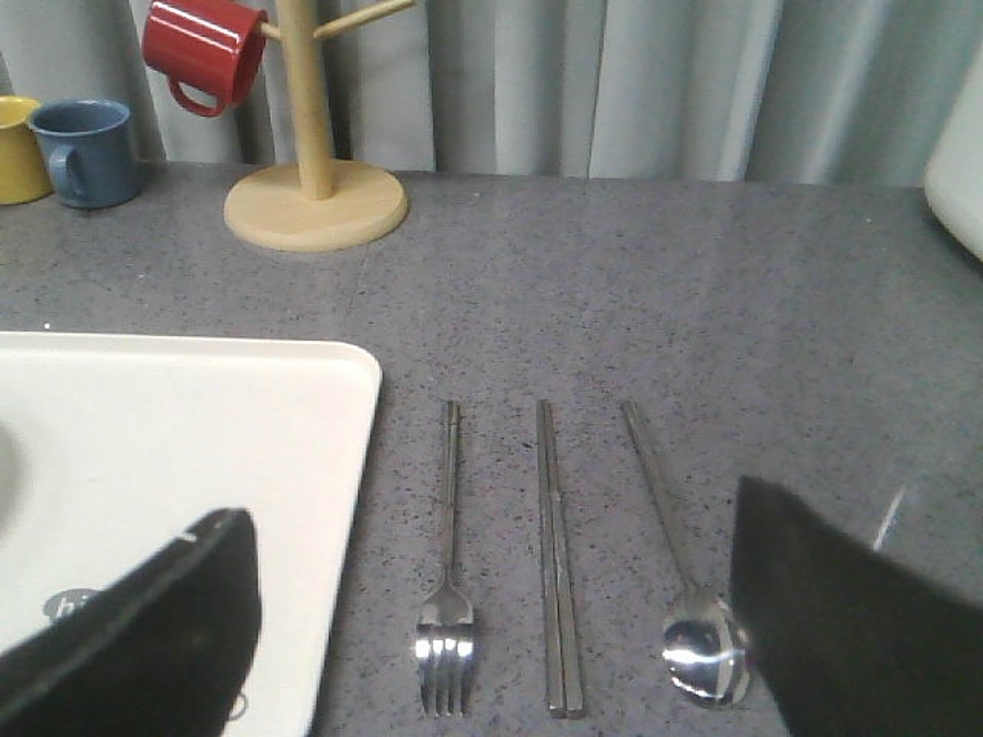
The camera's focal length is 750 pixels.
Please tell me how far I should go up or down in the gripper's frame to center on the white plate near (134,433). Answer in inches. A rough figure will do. 5 in down.
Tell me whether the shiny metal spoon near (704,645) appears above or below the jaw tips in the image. Below.
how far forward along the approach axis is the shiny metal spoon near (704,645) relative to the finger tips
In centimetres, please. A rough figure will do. 17 cm.
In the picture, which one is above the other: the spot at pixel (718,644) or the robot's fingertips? The robot's fingertips.
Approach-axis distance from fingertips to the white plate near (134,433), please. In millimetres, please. 276 mm.
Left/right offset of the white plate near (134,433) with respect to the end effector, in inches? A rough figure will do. 8 in left.
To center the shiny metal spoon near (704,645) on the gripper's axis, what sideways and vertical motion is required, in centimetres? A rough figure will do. 9 cm right, 16 cm down.
